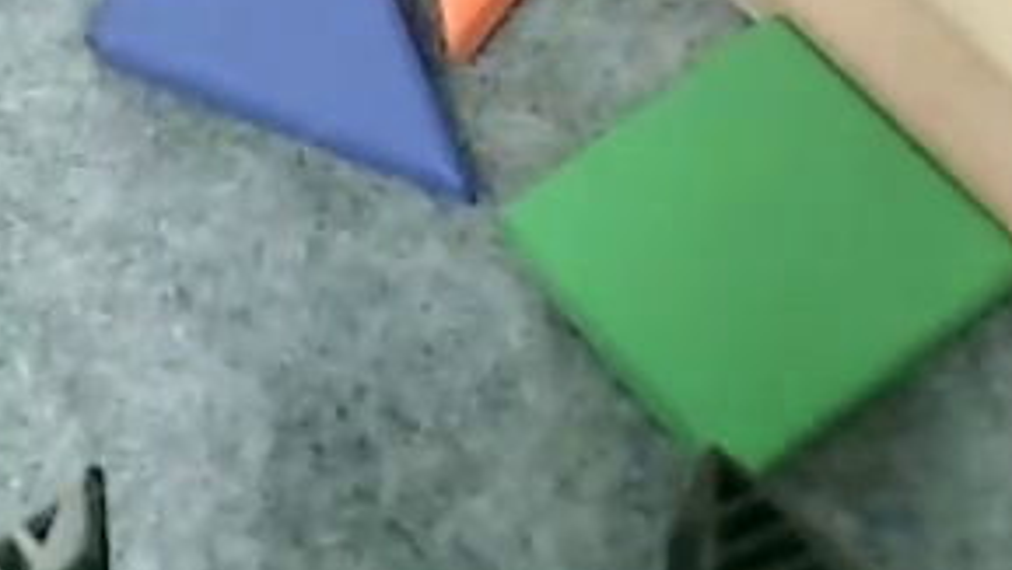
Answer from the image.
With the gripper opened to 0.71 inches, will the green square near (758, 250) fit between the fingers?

no

